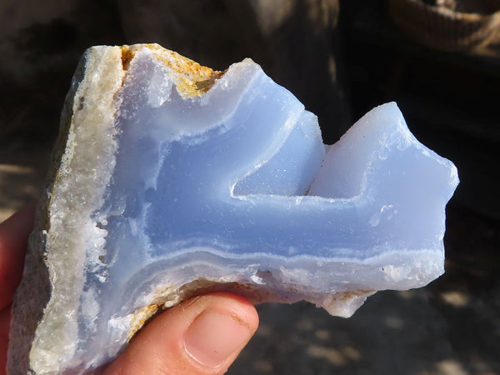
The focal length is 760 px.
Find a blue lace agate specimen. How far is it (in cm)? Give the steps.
Pixel: (212, 205)
Edges: (32, 235), (456, 172)
Span in the image = √((456 − 32)² + (235 − 172)²) = 429 px
Real span ≈ 10.2 cm
Distance = focal length × real span ÷ span in the image = 760 × 10.2 ÷ 429 = 18.1 cm
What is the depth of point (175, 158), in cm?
18.0
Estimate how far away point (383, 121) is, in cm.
18.3
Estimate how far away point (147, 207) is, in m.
0.181
